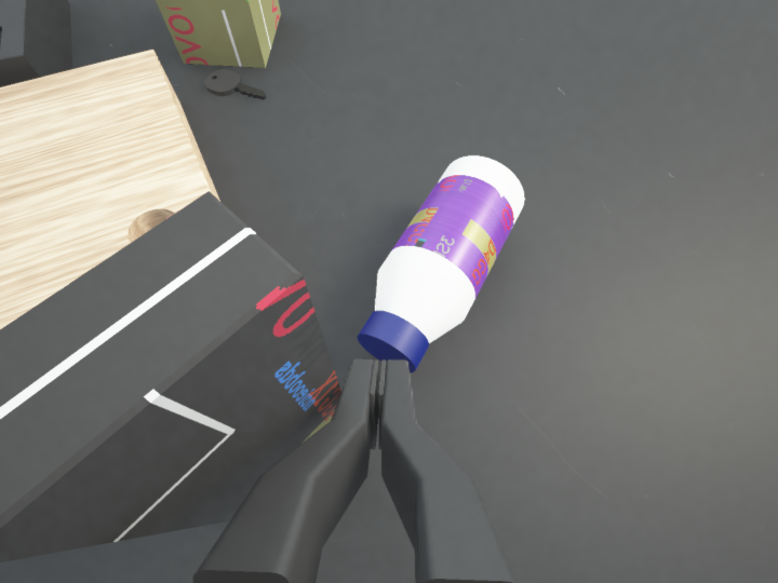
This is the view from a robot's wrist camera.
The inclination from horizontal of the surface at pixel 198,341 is 0 degrees.
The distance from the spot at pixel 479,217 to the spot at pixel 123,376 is 16.2 centimeters.
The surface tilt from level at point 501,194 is 31 degrees.
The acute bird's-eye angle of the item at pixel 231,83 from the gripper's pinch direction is 23 degrees.
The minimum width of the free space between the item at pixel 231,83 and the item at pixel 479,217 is 14.9 centimeters.
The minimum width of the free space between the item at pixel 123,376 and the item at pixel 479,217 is 2.7 centimeters.
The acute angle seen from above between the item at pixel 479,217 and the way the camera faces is 26 degrees.
